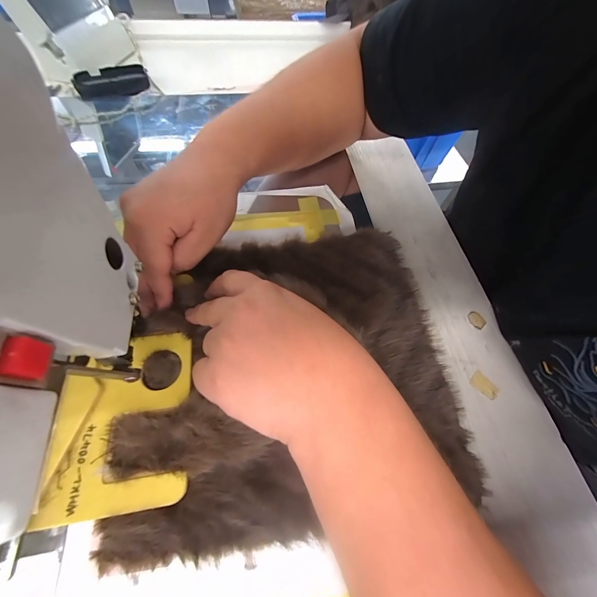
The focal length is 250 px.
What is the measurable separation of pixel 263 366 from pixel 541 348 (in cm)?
22.4

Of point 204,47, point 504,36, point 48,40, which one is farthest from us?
point 204,47

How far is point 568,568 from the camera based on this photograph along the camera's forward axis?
0.621 ft

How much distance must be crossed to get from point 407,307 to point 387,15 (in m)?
0.296

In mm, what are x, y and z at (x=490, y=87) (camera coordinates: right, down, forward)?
(202, -223, 268)

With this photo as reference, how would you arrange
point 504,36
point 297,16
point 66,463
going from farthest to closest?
point 297,16 > point 504,36 > point 66,463

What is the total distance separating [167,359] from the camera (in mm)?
212

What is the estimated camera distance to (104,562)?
0.156m

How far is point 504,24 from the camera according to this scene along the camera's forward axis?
236 mm

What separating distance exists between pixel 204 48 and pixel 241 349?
71.3 cm

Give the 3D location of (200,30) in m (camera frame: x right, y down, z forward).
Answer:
(-0.212, -0.580, 0.551)

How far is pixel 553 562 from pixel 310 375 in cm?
24.8

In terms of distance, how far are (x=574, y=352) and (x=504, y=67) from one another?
0.926ft

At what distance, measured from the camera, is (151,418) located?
186 mm

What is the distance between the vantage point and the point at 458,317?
0.282 meters

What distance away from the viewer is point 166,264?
21.0 centimetres

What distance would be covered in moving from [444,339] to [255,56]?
0.702m

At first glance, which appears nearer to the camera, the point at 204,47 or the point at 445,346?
the point at 445,346

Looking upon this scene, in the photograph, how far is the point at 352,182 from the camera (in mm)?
406

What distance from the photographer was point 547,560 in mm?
190

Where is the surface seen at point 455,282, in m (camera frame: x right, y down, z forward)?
(0.188, -0.019, 0.305)

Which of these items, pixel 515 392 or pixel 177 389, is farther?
pixel 515 392

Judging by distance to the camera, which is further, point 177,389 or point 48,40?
point 48,40
